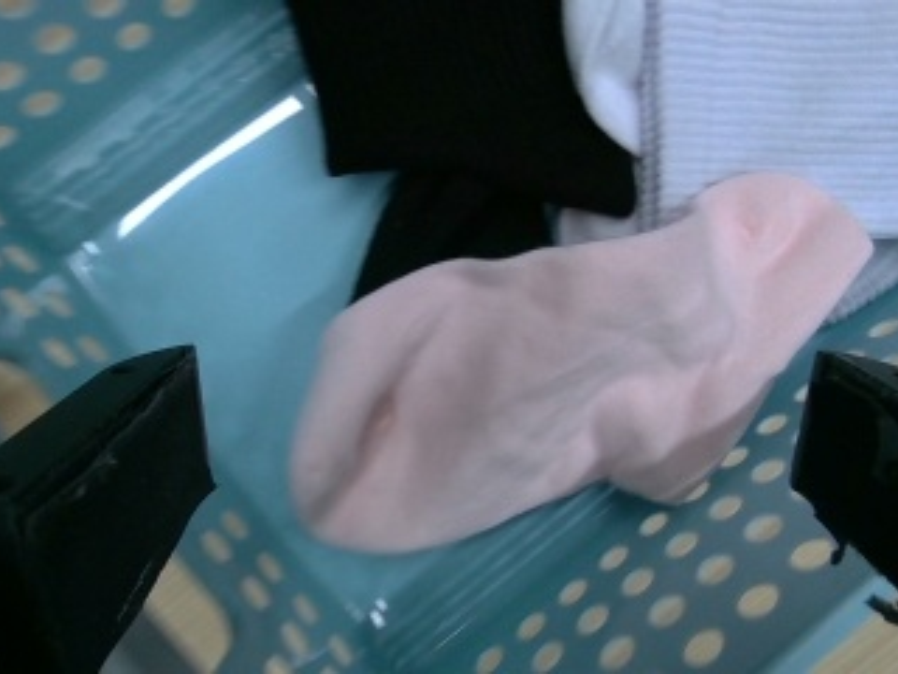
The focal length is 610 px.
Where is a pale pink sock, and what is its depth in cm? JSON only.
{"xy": [557, 369], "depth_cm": 15.7}
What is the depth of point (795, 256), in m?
0.168
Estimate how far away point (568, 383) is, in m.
0.161
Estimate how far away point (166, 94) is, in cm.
17.8
